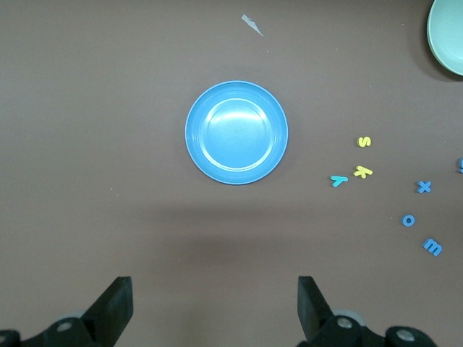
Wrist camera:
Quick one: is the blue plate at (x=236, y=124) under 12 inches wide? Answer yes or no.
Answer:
yes
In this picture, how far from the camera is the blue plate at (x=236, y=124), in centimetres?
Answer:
55.2 centimetres
